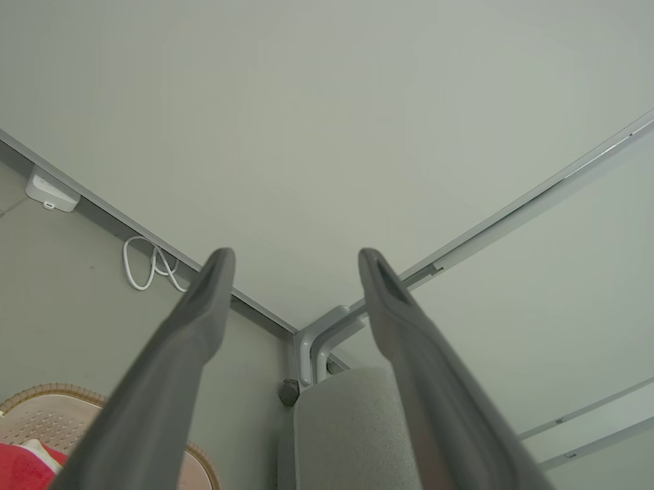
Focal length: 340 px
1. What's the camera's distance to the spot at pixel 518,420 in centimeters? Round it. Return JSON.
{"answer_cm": 143}
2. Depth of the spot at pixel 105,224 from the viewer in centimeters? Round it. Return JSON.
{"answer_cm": 73}
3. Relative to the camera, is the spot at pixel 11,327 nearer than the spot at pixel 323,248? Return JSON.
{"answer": true}
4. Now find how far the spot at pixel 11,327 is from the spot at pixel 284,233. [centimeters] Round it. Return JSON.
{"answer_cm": 51}
